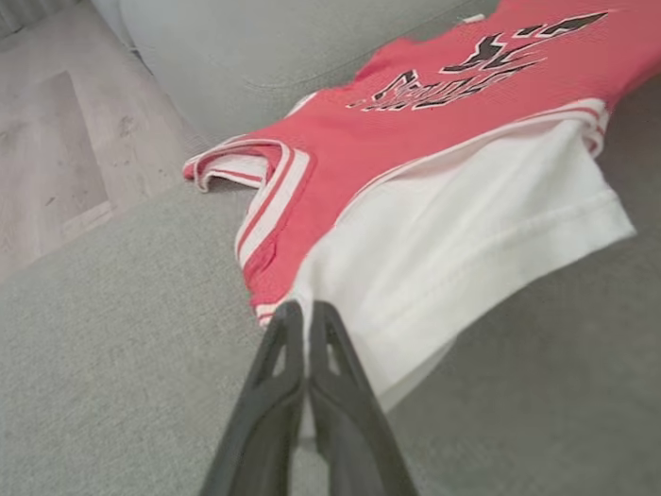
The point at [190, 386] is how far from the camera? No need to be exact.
22 cm.
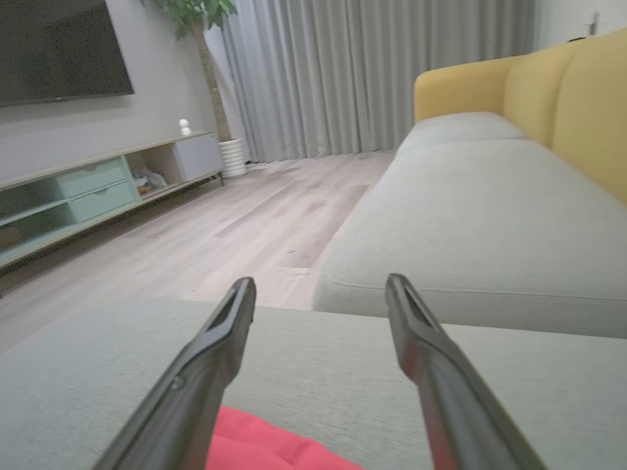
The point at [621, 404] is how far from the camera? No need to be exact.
21 cm.
